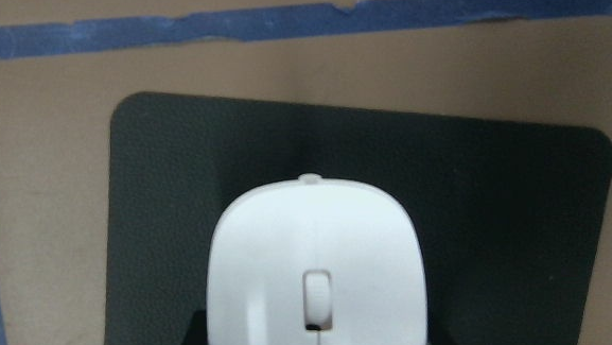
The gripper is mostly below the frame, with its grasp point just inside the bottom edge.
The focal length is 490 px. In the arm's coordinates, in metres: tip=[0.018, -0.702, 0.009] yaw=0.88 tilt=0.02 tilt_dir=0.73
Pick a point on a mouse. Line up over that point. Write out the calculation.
Mouse: at (316, 278)
Going straight down, the gripper lands at: (312, 337)
Gap right in the picture: about -0.001 m
Gap up in the picture: about 0.030 m
Picture right, in the arm's axes = (cos(yaw), sin(yaw)) = (cos(0.88), sin(0.88)) = (0.637, 0.771)
Picture up, in the arm's axes = (-sin(yaw), cos(yaw)) = (-0.771, 0.637)
Move = gap right * picture right + gap up * picture up = -0.001 * (0.637, 0.771) + 0.030 * (-0.771, 0.637) = (-0.024, 0.018) m
Target = tip + move = (0.018, -0.702) + (-0.024, 0.018) = (-0.006, -0.684) m
Distance to move = sqrt((-0.024)^2 + 0.018^2) = 0.030 m
Lined up before moving (within 0.02 m)? 0.030 >= 0.02, so no
